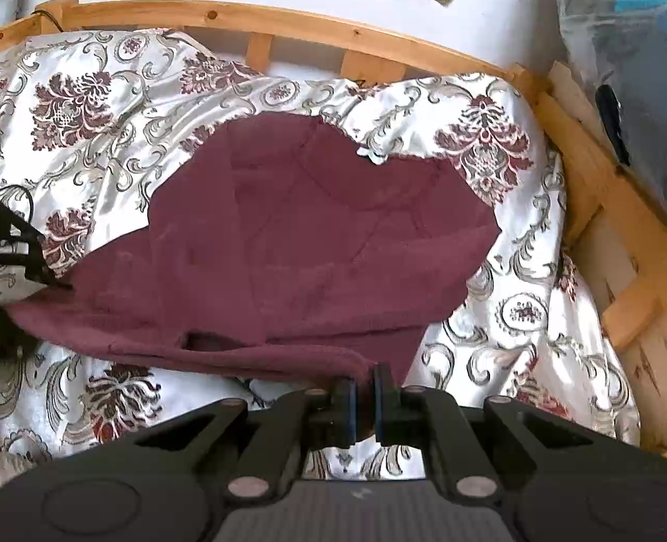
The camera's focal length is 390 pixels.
Operator: Depth comparison between the wooden bedframe at 307,30 and the patterned bedspread at 98,137: which is farther? Format: JSON
Robot: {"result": "wooden bedframe"}
Operator: Compute the depth of the point at 244,322 in camera coordinates. In centimetres, please. Format: JSON
Robot: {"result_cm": 35.7}
Operator: What's the camera's distance to the point at 317,43, in centimetres? Format: JSON
Robot: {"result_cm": 65.5}
Operator: Depth-wise, the point at 336,189 or the point at 369,269: which comes first? Format: JSON
Robot: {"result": "point at 369,269"}
Operator: More than 100 centimetres between the camera and the point at 471,44? Format: JSON
Robot: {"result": false}
